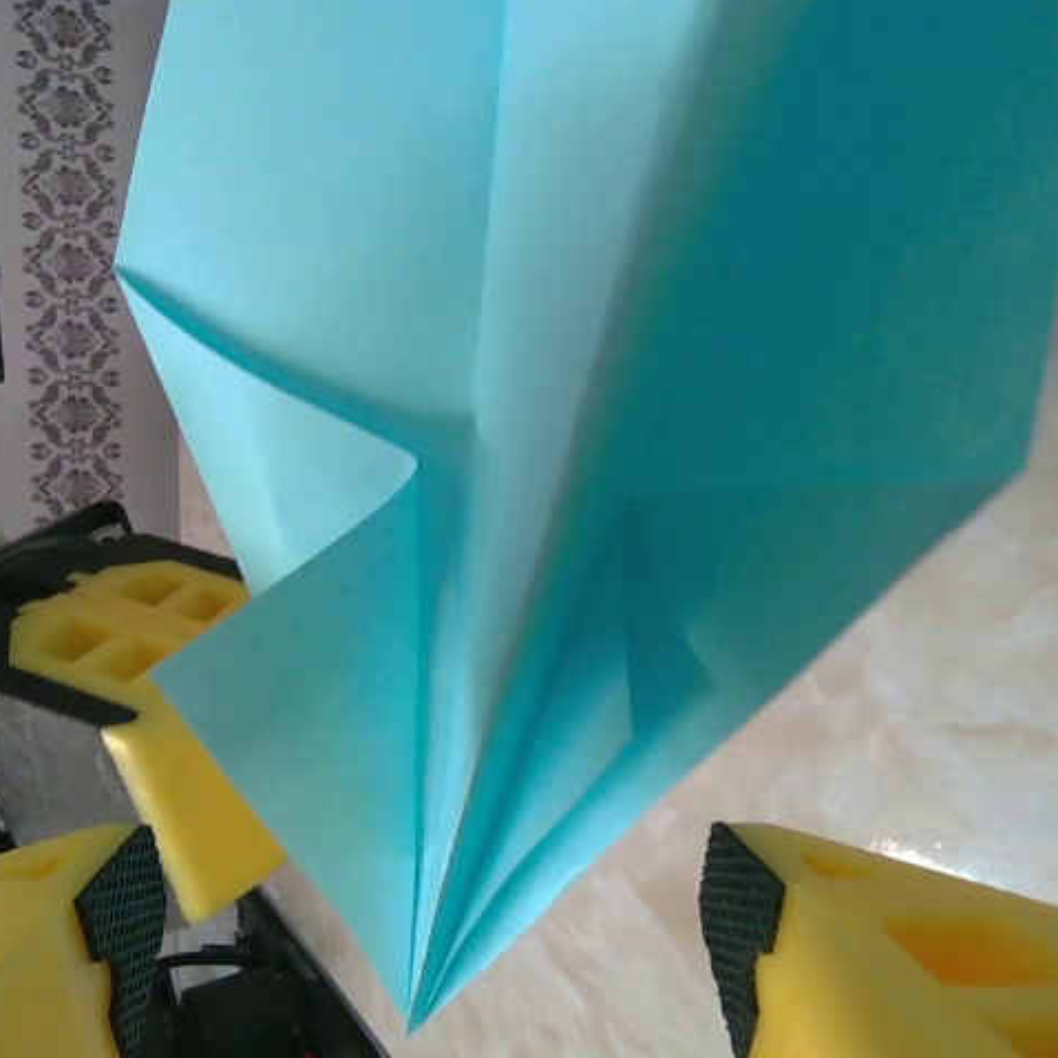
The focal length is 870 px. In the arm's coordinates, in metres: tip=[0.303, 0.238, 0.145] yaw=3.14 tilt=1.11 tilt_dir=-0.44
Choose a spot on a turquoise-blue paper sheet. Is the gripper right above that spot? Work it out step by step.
Turquoise-blue paper sheet: at (593, 334)
Where the gripper would land: (635, 816)
Gap right in the image ≈ 0.010 m, ignoring height (the point only appears left of the landing spot because of the viewpoint)
Gap up in the image ≈ 0.055 m
Image right, in the arm's axes = (cos(yaw), sin(yaw)) = (cos(3.14), sin(3.14)) = (-1.000, 0.002)
Image up, in the arm's axes = (-sin(yaw), cos(yaw)) = (-0.002, -1.000)
Move = gap right × image right + gap up × image up = 0.010 × (-1.000, 0.002) + 0.055 × (-0.002, -1.000) = (-0.010, -0.055) m
New position = tip + move = (0.303, 0.238) + (-0.010, -0.055) = (0.293, 0.183) m
Length of the move = √((-0.010)² + (-0.055)²) = 0.056 m
Lined up (within 0.02 m)? 0.056 ≥ 0.02, so no
